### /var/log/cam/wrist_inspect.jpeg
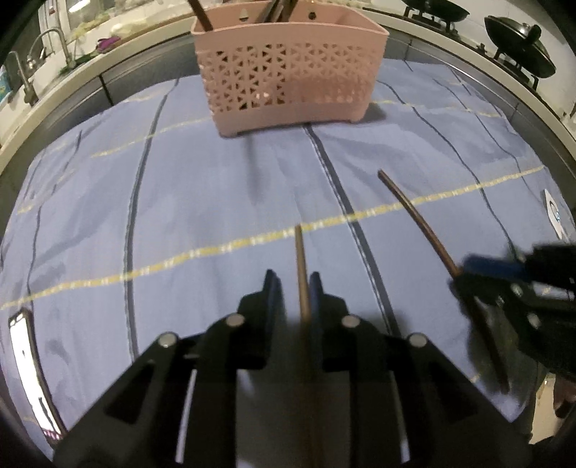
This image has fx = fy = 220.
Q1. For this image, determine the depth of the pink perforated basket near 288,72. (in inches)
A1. 5.8 inches

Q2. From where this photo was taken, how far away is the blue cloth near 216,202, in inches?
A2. 6.0 inches

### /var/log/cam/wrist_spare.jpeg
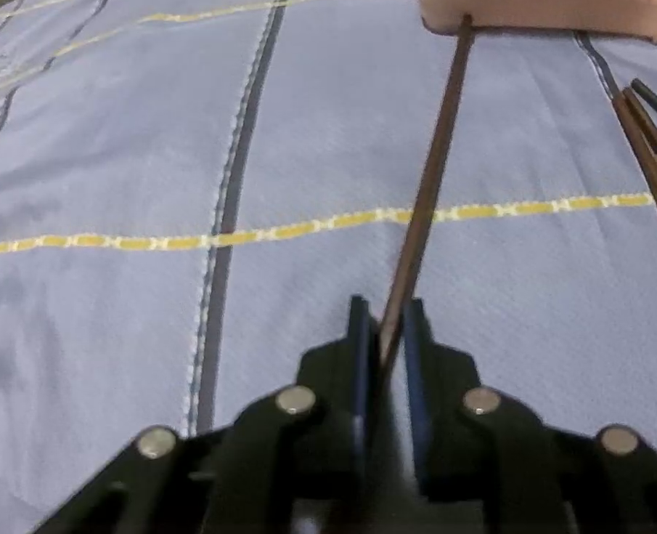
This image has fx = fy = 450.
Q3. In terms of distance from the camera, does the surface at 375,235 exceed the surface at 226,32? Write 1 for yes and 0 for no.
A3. 0

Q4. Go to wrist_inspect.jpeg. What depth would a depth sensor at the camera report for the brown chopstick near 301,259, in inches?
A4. 5.3 inches

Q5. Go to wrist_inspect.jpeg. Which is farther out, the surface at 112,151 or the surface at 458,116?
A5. The surface at 458,116

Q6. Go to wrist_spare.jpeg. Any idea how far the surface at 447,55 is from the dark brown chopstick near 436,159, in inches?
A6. 2.6 inches

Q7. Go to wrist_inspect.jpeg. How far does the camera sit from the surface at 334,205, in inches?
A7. 6.1 inches

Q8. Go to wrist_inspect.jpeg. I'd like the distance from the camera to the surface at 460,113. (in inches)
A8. 9.8 inches

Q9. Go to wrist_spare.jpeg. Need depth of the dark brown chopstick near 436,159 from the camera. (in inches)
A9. 6.1 inches

